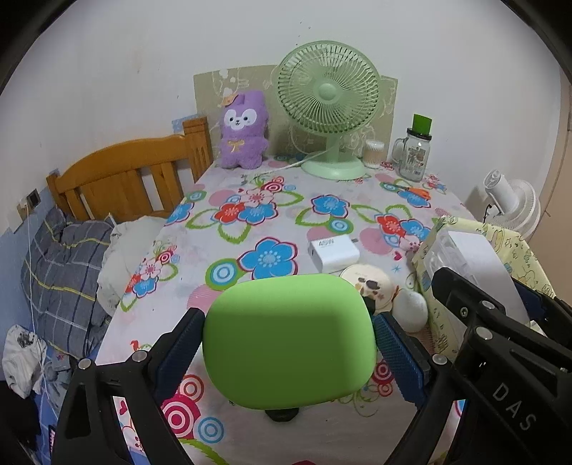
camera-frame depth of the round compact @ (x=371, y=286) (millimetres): 260
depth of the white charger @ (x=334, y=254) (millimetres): 280
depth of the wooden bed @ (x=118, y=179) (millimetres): 616
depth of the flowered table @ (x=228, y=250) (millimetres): 323
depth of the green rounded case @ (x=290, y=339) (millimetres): 101
